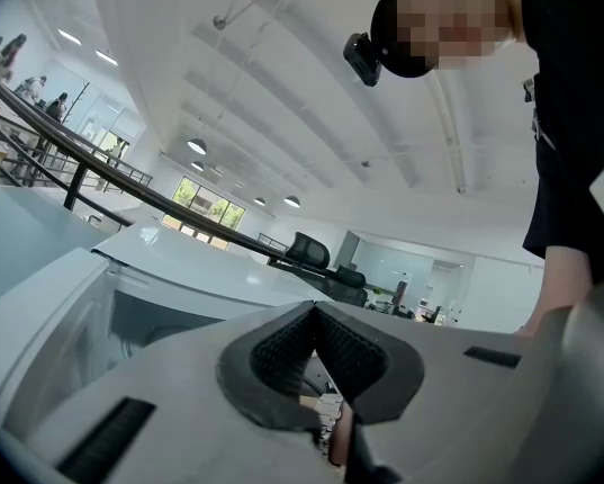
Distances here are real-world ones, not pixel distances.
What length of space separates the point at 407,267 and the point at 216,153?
725.5 cm

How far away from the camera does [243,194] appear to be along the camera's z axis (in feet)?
20.103

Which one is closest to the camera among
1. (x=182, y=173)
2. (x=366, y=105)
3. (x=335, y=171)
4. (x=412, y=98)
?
(x=412, y=98)

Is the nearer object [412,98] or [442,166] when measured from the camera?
[412,98]

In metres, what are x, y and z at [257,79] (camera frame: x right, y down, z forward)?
(-0.917, -3.043, 2.343)

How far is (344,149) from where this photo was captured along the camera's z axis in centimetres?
370.8

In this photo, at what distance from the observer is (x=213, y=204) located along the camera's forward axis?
5.788 m

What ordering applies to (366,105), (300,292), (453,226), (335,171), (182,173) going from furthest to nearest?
(182,173)
(335,171)
(453,226)
(366,105)
(300,292)

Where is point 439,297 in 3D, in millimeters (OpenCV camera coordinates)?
(4201, 1854, 4317)

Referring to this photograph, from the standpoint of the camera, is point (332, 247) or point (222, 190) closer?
point (332, 247)

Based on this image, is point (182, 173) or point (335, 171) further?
point (182, 173)

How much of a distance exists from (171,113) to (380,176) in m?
6.447

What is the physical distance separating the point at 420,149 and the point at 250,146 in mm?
4556

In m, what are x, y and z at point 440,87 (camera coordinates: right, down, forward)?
(1.598, -1.755, 1.119)

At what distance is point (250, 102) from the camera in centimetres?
310.9

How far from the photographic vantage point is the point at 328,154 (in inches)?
156.60

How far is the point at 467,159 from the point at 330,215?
150.20 inches

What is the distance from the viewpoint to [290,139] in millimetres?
3928

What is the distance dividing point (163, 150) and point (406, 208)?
8091mm

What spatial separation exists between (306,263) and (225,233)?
1.850ft

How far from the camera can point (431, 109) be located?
1.634 m

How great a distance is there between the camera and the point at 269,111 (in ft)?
10.607

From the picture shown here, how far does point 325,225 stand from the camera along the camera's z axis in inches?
208.08
